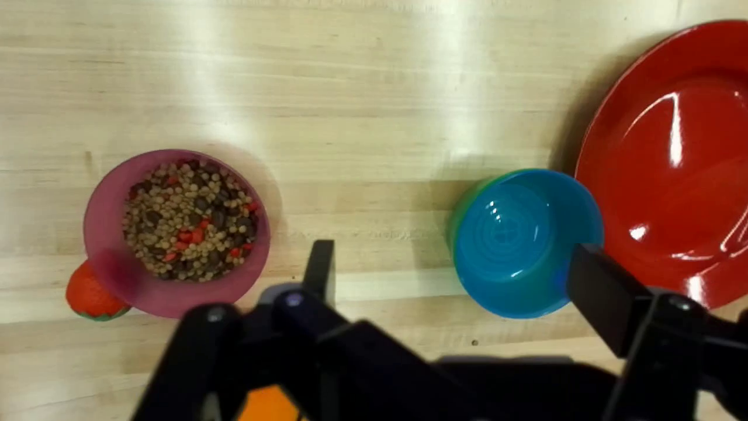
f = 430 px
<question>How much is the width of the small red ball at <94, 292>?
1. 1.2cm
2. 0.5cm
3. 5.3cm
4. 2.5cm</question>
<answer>4</answer>
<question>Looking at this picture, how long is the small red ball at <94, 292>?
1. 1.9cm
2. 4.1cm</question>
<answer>2</answer>
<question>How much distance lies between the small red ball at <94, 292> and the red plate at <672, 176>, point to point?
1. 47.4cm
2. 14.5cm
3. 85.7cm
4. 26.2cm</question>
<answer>1</answer>
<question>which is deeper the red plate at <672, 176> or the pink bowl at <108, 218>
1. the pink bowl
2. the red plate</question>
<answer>2</answer>
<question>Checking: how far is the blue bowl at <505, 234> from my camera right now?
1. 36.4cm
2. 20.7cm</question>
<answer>1</answer>
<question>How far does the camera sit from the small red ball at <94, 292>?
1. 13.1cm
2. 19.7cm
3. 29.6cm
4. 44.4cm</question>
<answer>3</answer>
